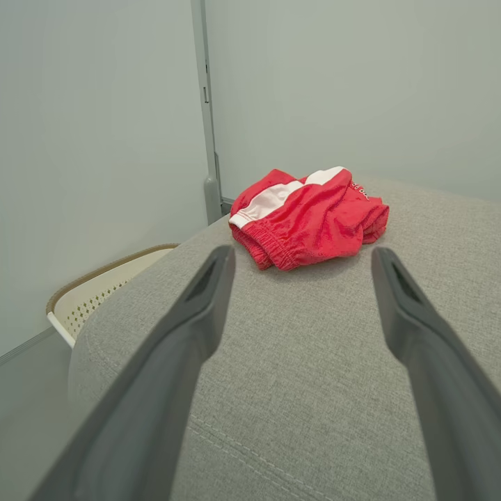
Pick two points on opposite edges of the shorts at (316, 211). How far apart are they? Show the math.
Real span ≈ 18.1 cm
Edge pixels: (231, 231), (379, 197)
Span in the image = √((379 − 231)² + (231 − 197)²) = 152 px
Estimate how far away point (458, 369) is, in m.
0.069
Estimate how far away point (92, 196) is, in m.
0.666
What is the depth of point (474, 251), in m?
0.373
